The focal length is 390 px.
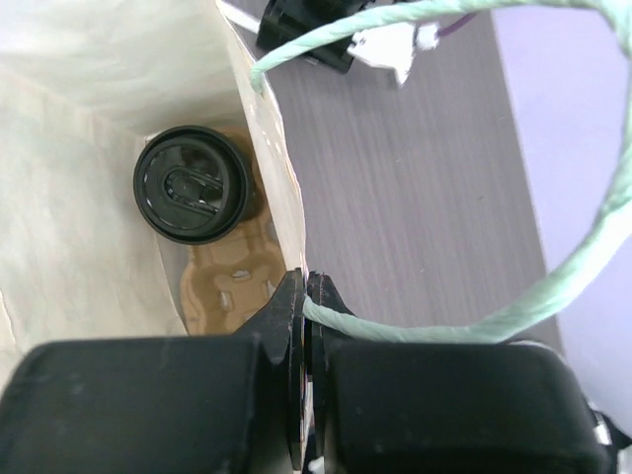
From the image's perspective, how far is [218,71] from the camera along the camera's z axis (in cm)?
26.3

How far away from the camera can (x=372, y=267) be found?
1.642 feet

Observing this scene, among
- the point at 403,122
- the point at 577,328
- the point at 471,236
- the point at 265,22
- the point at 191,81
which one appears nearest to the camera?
the point at 191,81

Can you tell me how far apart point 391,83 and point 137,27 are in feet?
1.28

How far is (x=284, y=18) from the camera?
371 mm

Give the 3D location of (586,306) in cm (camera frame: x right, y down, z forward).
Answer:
(43.0, 11.2, 61.3)

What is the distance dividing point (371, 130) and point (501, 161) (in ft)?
0.83

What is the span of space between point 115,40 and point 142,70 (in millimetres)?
28

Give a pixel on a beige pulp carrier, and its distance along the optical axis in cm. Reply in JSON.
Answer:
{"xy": [229, 286], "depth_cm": 34.6}

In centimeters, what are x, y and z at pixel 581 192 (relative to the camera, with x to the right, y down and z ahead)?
(40.1, -6.8, 58.3)

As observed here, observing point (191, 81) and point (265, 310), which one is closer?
point (265, 310)

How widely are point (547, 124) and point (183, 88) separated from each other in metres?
0.57

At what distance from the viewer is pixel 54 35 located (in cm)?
20.2

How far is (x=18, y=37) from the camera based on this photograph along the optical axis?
0.19 meters

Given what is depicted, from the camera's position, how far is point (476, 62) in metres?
0.61

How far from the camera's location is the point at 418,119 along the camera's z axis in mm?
552

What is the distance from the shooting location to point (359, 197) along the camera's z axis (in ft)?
1.64

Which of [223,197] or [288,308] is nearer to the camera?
[288,308]
